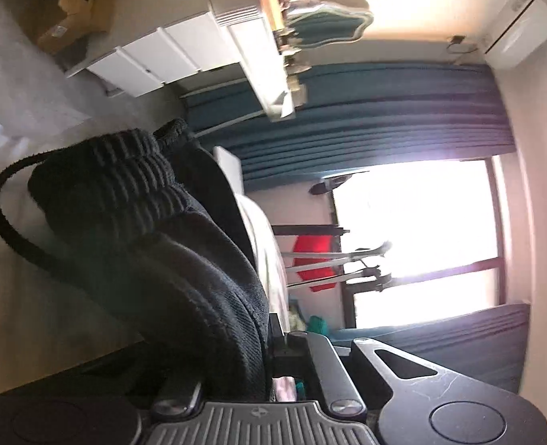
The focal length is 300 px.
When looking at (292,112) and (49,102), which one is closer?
(49,102)

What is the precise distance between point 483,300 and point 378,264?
56.06 inches

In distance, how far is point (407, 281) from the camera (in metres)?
2.201

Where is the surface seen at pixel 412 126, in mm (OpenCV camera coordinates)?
(1058, -749, 2045)

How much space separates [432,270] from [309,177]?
1.243m

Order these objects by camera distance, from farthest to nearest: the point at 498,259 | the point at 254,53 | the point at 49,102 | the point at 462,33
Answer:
the point at 498,259, the point at 462,33, the point at 254,53, the point at 49,102

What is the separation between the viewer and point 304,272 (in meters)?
1.818

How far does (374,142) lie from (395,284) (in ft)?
3.631

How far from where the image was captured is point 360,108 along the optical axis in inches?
83.46

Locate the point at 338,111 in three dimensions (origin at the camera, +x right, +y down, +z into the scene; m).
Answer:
(0.497, -0.846, 2.149)

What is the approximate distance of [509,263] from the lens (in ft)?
6.385

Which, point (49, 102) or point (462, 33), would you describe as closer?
point (49, 102)

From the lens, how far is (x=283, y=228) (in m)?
1.446

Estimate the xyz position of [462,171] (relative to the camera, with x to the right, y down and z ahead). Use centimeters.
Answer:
(159.9, -46.3, 216.5)

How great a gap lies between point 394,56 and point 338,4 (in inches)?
35.35

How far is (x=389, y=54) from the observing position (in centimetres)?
195.7

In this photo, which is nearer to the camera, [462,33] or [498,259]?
[462,33]

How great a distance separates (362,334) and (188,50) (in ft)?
6.709

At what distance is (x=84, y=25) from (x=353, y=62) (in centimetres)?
195.7

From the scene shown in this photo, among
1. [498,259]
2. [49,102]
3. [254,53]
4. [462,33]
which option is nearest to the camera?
[49,102]

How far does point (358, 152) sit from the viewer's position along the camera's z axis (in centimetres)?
211.3

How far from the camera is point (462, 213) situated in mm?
2159

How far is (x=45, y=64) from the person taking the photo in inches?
32.51
